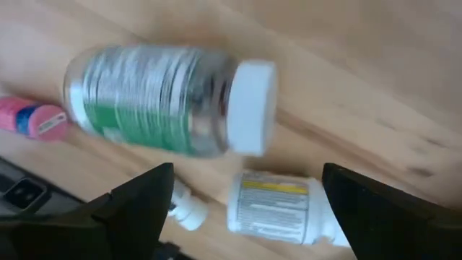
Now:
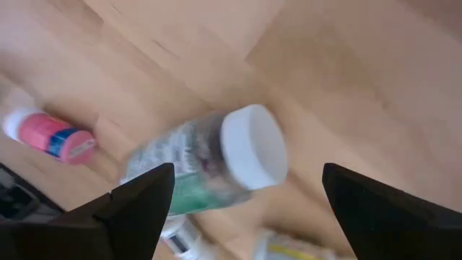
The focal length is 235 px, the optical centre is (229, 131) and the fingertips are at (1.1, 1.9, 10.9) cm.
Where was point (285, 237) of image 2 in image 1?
[263, 173]
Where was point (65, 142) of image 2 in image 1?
[30, 118]
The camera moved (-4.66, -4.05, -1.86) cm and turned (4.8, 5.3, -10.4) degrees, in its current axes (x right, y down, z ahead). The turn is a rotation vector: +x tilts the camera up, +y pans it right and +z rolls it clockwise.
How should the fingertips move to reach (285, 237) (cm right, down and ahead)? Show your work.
Match in image 1: (263, 173)
Lens distortion: small
Corrected for the turn = (263, 173) rotated by (-4.8, -5.3, 10.4) degrees = (232, 197)
Parallax in x = 232 - 285 = -53 px
Pixels from centre = 232 - 229 = 3 px
Depth = (focal length * move right - pixels from centre * move ahead) / parallax = (235 * (-4.66) - 3 * (-1.86)) / (-53) = (-1095.1 - (-5.58)) / (-53) = -1089.52 / (-53) = 20.6 cm
Right of the camera = (x - centre x) * depth / focal length = (285 - 229) * 20.6 / 235 = 4.9 cm
Down from the camera = (y - centre y) * depth / focal length = (237 - 131) * 20.6 / 235 = 9.3 cm
From the fingertips = (right, down, depth) - fingertips = (4.9, 9.3, 20.6) - (1.1, 1.9, 10.9) = (3.8, 7.4, 9.7) cm
Between the fingers? no
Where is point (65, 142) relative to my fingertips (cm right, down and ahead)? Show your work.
Match in image 1: (30, 118)
Lens distortion: small
Corrected for the turn = (30, 118) rotated by (-4.8, -5.3, 10.4) degrees = (-4, 97)
Parallax in x = -4 - 65 = -69 px
Pixels from centre = -4 - 229 = -233 px
Depth = (focal length * move right - pixels from centre * move ahead) / parallax = (235 * (-4.66) - (-233) * (-1.86)) / (-69) = (-1095.1 - 433.38) / (-69) = -1528.48 / (-69) = 22.2 cm
Right of the camera ≈ -15.7 cm
Down from the camera ≈ 1.1 cm
From the fingertips = (right, down, depth) - fingertips = (-15.7, 1.1, 22.2) - (1.1, 1.9, 10.9) = (-16.8, -0.8, 11.3) cm
Between the fingers? no
